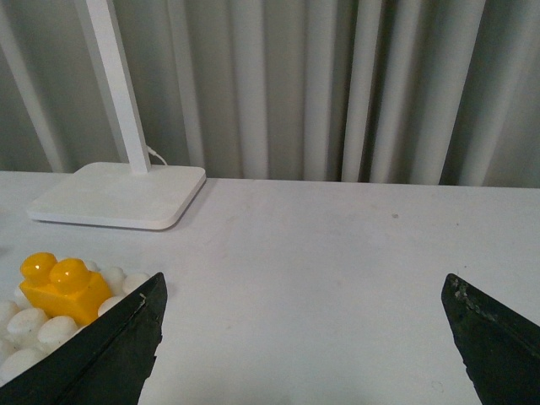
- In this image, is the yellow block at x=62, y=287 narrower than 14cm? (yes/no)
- yes
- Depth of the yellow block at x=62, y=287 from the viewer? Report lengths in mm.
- approx. 249mm
